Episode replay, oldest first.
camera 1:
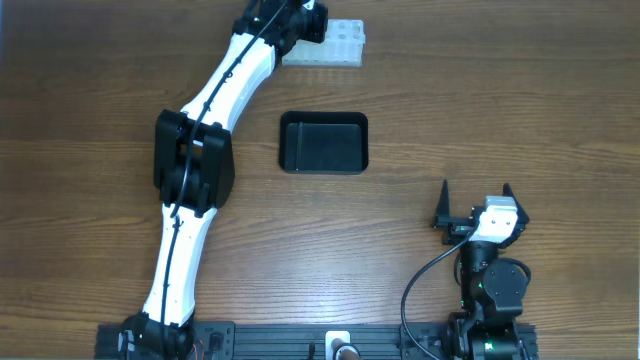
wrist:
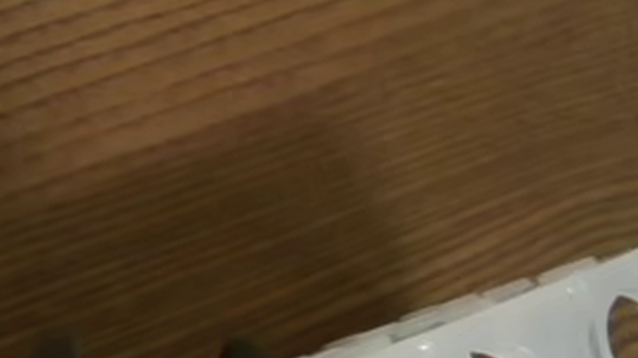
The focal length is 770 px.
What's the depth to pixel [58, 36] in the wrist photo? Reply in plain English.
I'd say 21.5 cm.

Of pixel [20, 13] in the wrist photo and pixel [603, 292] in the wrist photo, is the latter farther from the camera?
No

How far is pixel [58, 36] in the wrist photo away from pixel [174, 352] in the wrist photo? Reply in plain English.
That's roughly 9.6 cm.

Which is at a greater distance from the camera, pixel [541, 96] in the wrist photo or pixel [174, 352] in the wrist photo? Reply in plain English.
Looks like pixel [541, 96] in the wrist photo.

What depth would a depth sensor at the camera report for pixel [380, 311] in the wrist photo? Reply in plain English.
Its depth is about 23.0 cm.

